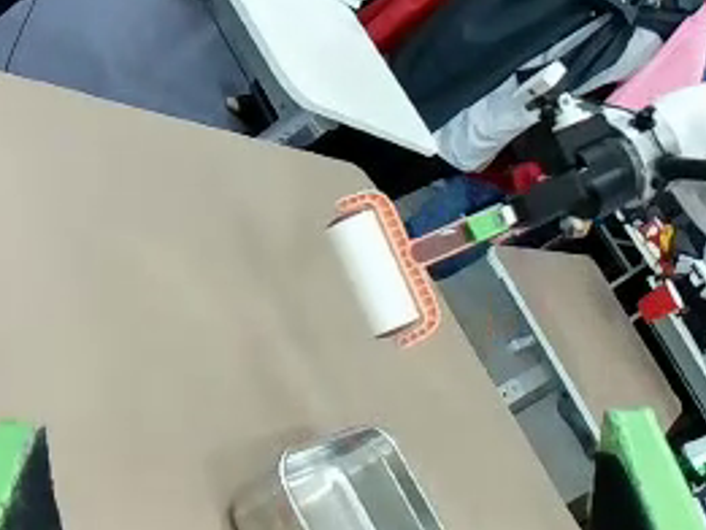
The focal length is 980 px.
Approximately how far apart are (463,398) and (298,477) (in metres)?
0.483

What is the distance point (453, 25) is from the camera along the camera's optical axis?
2.025 metres

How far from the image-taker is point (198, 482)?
2.043 ft

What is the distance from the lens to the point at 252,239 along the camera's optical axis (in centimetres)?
89.4

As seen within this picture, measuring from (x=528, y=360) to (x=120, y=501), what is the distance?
1.702 m

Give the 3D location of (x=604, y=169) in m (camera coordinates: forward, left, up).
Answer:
(0.856, -0.225, 0.083)

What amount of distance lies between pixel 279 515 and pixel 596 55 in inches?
63.16

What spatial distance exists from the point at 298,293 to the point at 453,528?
0.262 meters

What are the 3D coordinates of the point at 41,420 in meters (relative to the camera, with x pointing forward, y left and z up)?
(0.534, 0.175, -0.090)

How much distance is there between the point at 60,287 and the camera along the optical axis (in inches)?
24.35

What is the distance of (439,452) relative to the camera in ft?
3.174

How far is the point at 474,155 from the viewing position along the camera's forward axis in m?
2.183

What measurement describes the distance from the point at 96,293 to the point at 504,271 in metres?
1.585

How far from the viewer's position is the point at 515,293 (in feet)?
6.955

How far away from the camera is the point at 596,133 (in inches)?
34.34

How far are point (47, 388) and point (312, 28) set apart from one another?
114.5 centimetres

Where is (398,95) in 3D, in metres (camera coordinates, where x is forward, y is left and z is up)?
(1.765, -0.084, 0.305)

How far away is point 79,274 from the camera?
0.644 metres
